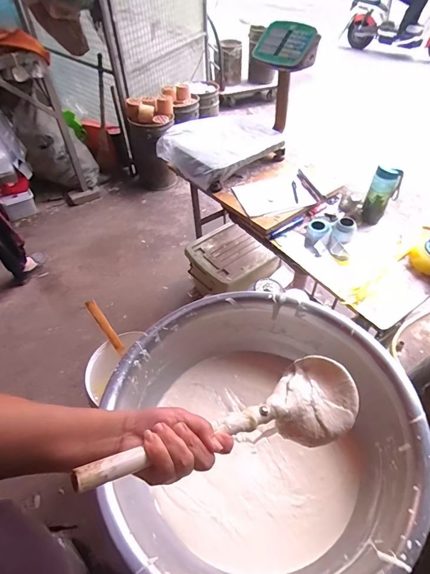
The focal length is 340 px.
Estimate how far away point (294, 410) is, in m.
0.348
